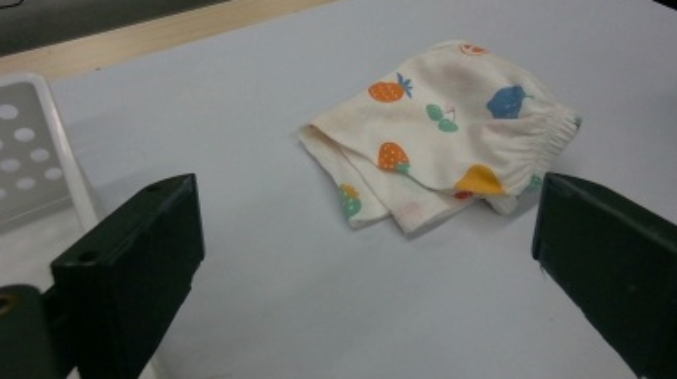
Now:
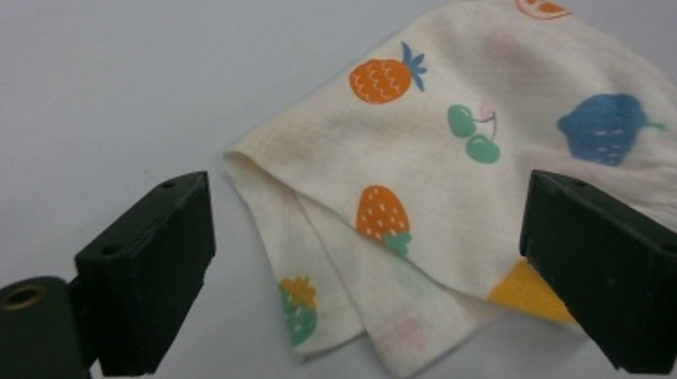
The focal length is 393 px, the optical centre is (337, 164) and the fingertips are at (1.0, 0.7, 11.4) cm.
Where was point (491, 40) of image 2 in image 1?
[447, 68]
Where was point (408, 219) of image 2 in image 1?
[408, 157]
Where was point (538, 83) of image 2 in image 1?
[474, 87]
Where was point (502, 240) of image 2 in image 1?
[460, 163]
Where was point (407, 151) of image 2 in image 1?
[404, 126]
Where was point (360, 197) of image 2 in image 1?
[379, 149]
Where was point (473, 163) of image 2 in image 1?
[443, 132]
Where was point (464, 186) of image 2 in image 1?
[438, 142]
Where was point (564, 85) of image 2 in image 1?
[487, 86]
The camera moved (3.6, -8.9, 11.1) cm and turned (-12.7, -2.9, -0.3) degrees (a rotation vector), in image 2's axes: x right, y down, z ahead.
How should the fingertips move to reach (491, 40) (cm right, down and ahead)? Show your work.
Match in image 1: (447, 68)
Lens distortion: small
Corrected for the turn = (447, 68) rotated by (12.7, 2.9, 0.3) degrees = (480, -33)
Parallax in y = -33 - 40 = -73 px
Pixels from centre = -33 - 164 = -197 px
Depth = (focal length * move down - pixels from centre * move ahead) / parallax = (393 * (-8.9) - (-197) * 11.1) / (-73) = (-3497.7 - (-2186.7)) / (-73) = -1311 / (-73) = 18.0 cm
Right of the camera = (x - centre x) * depth / focal length = (491 - 337) * 18.0 / 393 = 7.1 cm
Down from the camera = (y - centre y) * depth / focal length = (40 - 164) * 18.0 / 393 = -5.7 cm
From the fingertips = (right, down, depth) - fingertips = (7.1, -5.7, 18.0) - (1.0, 0.7, 11.4) = (6.1, -6.4, 6.6) cm
Between the fingers? no
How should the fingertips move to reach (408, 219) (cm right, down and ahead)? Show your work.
Match in image 1: (408, 157)
Lens distortion: small
Corrected for the turn = (408, 157) rotated by (12.7, 2.9, 0.3) degrees = (432, 68)
Parallax in y = 68 - 219 = -151 px
Pixels from centre = 68 - 164 = -96 px
Depth = (focal length * move down - pixels from centre * move ahead) / parallax = (393 * (-8.9) - (-96) * 11.1) / (-151) = (-3497.7 - (-1065.6)) / (-151) = -2432.1 / (-151) = 16.1 cm
Right of the camera = (x - centre x) * depth / focal length = (408 - 337) * 16.1 / 393 = 2.9 cm
Down from the camera = (y - centre y) * depth / focal length = (219 - 164) * 16.1 / 393 = 2.3 cm
From the fingertips = (right, down, depth) - fingertips = (2.9, 2.3, 16.1) - (1.0, 0.7, 11.4) = (1.9, 1.6, 4.7) cm
Between the fingers? no
